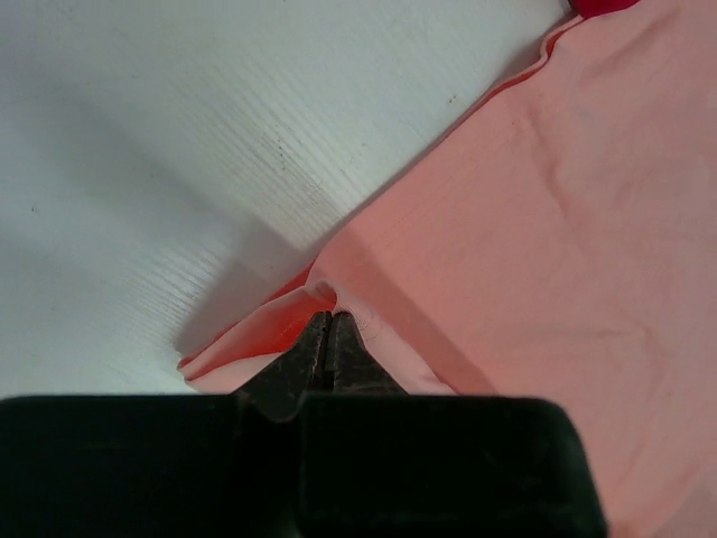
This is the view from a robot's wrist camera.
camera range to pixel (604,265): 28 cm.
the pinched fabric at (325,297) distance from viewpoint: 19 cm.
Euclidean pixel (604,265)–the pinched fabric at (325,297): 20 cm.
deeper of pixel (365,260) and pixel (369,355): Pixel (365,260).
